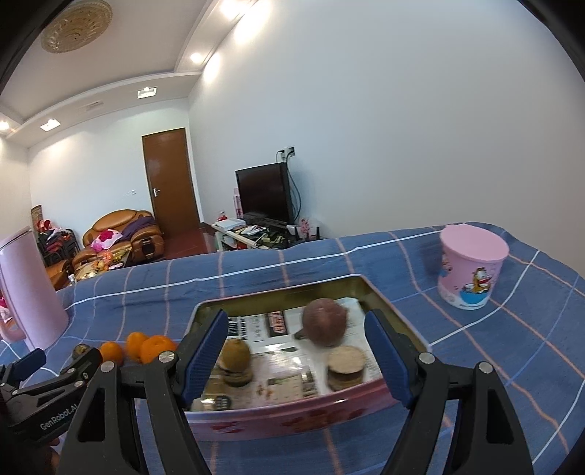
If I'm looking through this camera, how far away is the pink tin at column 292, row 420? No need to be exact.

0.12 m

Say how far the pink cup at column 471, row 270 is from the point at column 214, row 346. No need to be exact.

0.27 m

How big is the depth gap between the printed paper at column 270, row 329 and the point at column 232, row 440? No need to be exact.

0.13 m

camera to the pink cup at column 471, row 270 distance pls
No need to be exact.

0.20 m

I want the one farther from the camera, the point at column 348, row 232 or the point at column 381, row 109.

the point at column 348, row 232

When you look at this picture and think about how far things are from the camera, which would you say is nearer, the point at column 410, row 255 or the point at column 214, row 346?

the point at column 214, row 346

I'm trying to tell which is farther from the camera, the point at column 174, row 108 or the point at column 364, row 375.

the point at column 174, row 108

